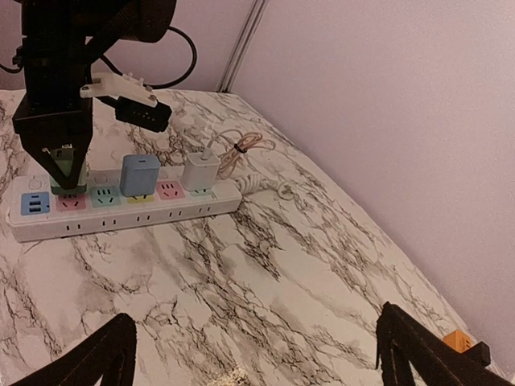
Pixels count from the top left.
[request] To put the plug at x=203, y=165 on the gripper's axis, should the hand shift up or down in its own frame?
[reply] Down
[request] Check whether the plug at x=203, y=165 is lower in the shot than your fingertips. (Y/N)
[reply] N
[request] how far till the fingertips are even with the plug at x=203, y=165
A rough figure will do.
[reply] Approximately 26cm
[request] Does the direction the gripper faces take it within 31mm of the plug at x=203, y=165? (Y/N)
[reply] N
